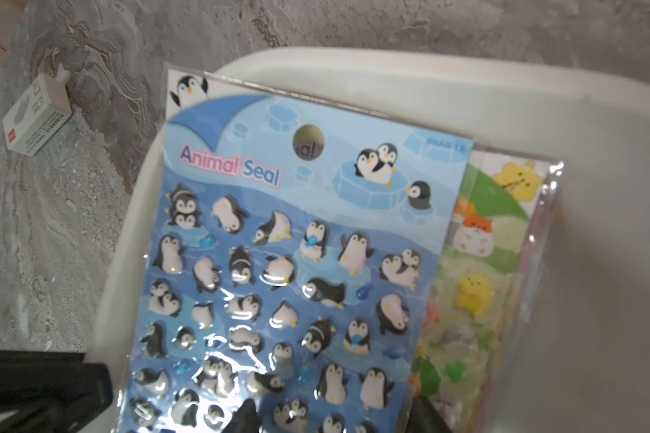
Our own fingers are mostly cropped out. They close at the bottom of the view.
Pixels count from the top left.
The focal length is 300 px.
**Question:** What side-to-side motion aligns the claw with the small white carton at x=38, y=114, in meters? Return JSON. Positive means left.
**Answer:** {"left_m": 0.23}

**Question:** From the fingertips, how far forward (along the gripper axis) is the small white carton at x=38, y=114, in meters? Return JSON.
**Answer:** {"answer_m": 0.18}

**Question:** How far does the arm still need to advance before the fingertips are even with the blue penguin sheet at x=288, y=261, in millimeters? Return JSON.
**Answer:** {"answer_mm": 16}

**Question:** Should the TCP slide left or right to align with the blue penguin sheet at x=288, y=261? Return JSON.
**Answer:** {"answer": "left"}

